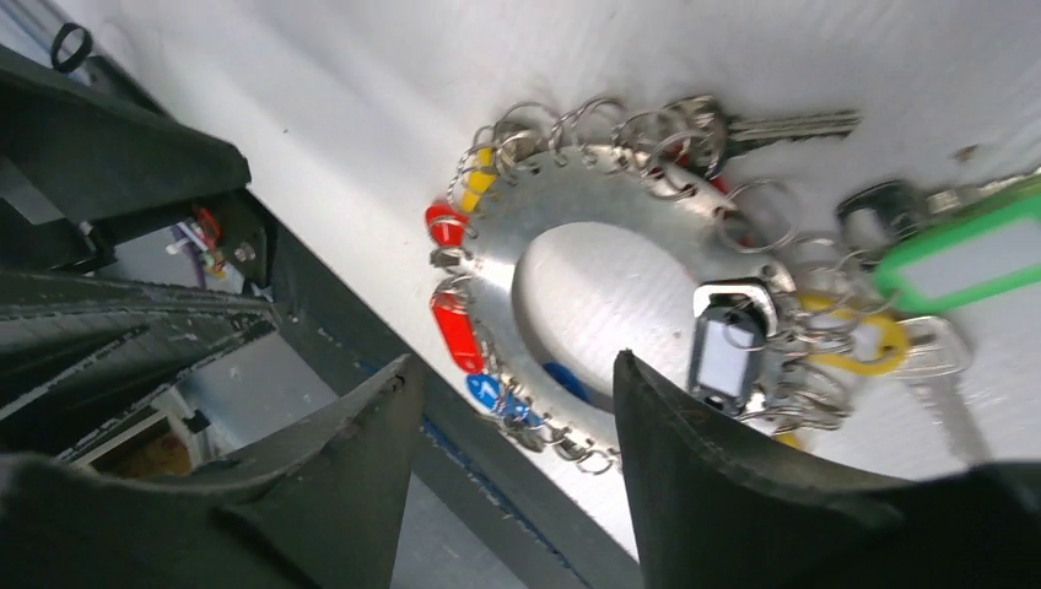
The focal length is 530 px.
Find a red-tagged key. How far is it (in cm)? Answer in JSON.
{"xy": [449, 312], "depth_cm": 26.2}
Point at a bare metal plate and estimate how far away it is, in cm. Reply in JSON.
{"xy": [557, 195], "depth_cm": 19.4}
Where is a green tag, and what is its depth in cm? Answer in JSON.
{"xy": [970, 258], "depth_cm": 12.8}
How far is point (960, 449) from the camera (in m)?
0.155
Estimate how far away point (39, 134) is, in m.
0.163
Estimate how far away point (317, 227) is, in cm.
30.6
